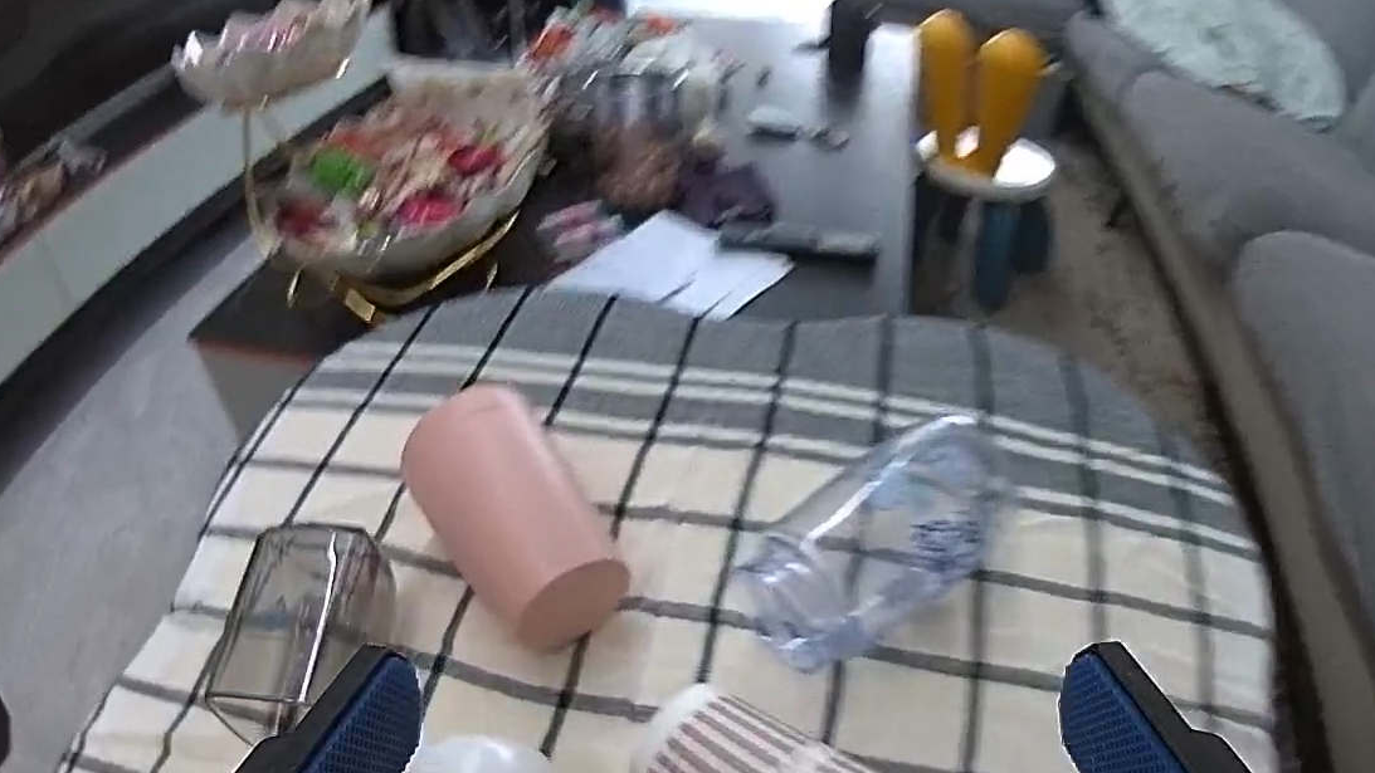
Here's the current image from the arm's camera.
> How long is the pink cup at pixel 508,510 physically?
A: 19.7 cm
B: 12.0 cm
B
